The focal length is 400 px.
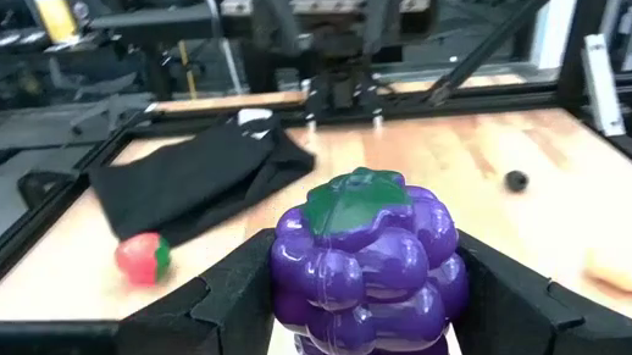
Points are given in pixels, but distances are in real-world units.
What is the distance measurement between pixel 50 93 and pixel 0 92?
0.47 meters

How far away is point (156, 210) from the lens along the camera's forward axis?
44.5 cm

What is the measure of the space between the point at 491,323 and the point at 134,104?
11.091 ft

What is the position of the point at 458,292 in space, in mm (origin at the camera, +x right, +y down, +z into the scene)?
(31, 25, 84)

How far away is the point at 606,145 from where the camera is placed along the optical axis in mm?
515

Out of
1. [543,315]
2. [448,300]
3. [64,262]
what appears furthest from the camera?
[64,262]

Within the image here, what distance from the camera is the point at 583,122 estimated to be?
576mm

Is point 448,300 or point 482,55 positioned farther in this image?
point 482,55

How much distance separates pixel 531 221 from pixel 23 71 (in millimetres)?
3885

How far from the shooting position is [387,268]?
76 millimetres

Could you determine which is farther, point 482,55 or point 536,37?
point 536,37

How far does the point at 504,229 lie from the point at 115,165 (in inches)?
19.96

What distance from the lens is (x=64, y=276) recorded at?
1.307 ft

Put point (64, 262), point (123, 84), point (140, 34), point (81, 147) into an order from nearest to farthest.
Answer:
point (64, 262), point (140, 34), point (81, 147), point (123, 84)

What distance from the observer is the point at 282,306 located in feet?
0.28

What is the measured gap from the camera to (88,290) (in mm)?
376

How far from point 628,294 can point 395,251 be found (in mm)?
343

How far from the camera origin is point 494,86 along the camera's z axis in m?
0.67

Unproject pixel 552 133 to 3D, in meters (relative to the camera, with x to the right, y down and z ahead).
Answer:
(0.339, -0.063, 0.554)

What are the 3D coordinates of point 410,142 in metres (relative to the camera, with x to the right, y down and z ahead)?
(0.138, -0.051, 0.572)

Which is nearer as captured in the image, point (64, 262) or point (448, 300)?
point (448, 300)

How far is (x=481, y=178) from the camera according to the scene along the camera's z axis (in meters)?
0.47

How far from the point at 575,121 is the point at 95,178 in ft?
2.27
